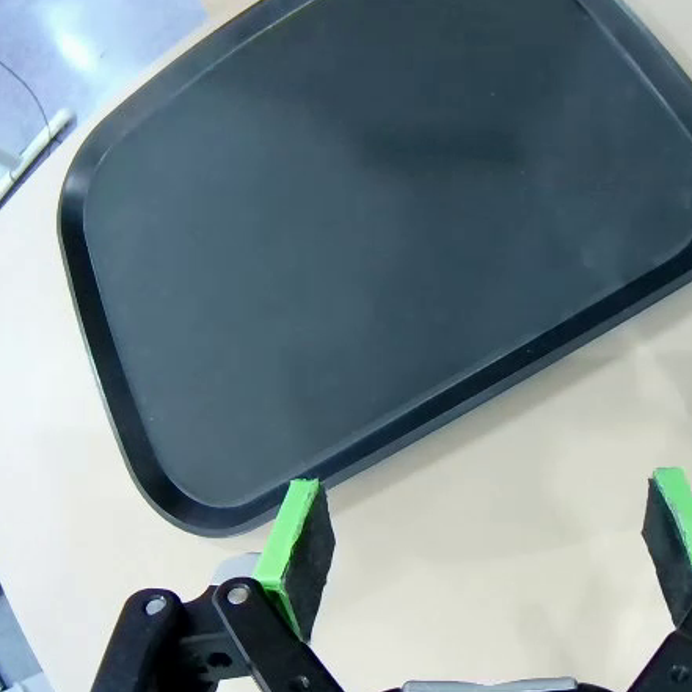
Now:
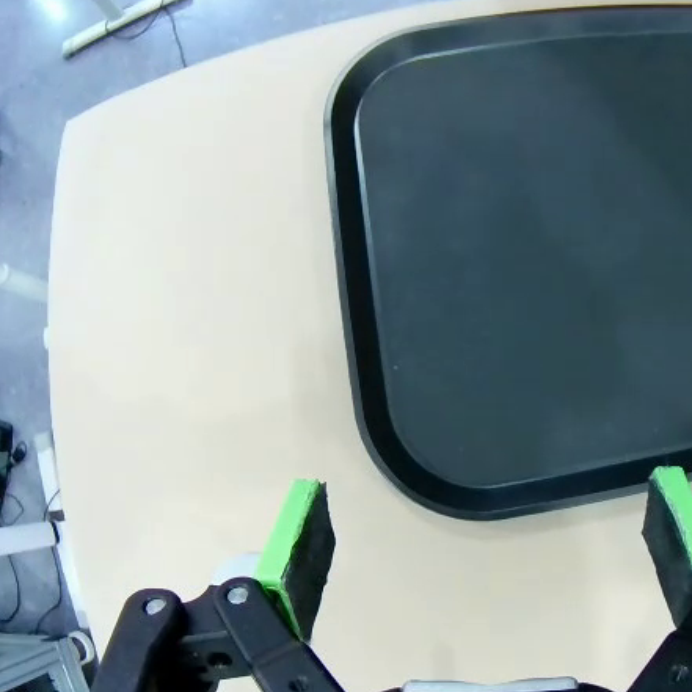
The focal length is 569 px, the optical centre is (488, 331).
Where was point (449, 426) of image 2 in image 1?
[201, 455]
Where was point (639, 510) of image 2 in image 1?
[389, 486]
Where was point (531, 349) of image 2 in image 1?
[240, 362]
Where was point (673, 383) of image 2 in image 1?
[377, 346]
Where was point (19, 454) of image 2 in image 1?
hidden
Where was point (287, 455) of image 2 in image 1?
[113, 518]
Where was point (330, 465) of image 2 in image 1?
[139, 517]
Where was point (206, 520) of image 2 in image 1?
[87, 588]
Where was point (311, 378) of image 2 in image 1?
[107, 449]
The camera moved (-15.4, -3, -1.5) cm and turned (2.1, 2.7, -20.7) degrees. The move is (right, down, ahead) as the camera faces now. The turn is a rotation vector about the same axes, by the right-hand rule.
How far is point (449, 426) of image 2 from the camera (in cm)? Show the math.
Same point in image 1: (201, 455)
Lens distortion: too large to triangulate
Estimated depth ≈ 26.5 cm
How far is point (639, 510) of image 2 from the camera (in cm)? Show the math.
Same point in image 1: (389, 486)
Lens distortion: too large to triangulate
Estimated depth ≈ 26.0 cm
